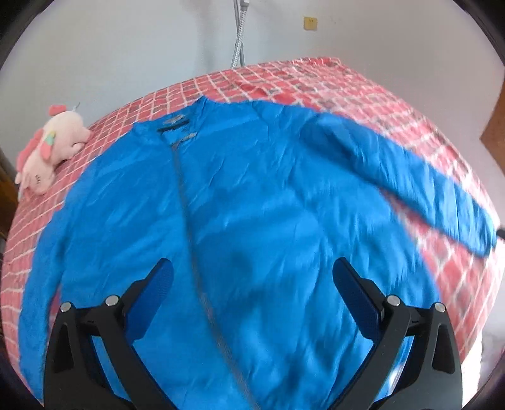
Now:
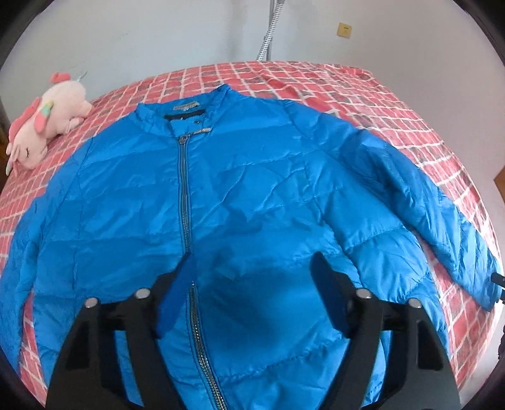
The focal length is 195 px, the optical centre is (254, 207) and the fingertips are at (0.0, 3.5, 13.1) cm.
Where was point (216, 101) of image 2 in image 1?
[197, 111]
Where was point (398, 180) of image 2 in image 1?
[350, 145]
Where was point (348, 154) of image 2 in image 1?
[307, 133]
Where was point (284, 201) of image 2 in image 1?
[255, 175]
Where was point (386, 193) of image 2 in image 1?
[344, 157]
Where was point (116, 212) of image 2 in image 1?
[129, 206]
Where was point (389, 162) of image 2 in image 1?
[343, 134]
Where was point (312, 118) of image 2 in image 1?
[277, 111]
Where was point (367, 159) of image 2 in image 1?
[322, 134]
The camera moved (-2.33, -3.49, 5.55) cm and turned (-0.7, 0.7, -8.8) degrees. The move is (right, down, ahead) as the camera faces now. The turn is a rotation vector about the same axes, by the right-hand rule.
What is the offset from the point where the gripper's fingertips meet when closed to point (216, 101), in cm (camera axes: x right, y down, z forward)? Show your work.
Same point in image 1: (197, 111)
Lens distortion: too large to triangulate
Estimated depth: about 27.3 cm
Right of the camera: about -6.1 cm
Down from the camera: about -16.9 cm
Offset = (right, down, depth) - fingertips = (-6.1, -16.9, 27.3) - (0.0, 3.5, 13.1) = (-6.1, -20.4, 14.2) cm
If I closed now, would that point be between the fingertips? no
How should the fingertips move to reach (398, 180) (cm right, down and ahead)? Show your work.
Same point in image 1: (350, 145)
Lens distortion: too large to triangulate
Estimated depth: about 16.9 cm
Right of the camera: about 15.9 cm
Down from the camera: about -3.0 cm
Offset = (right, down, depth) - fingertips = (15.9, -3.0, 16.9) - (0.0, 3.5, 13.1) = (15.9, -6.5, 3.8) cm
If I closed now, would that point be between the fingertips? no
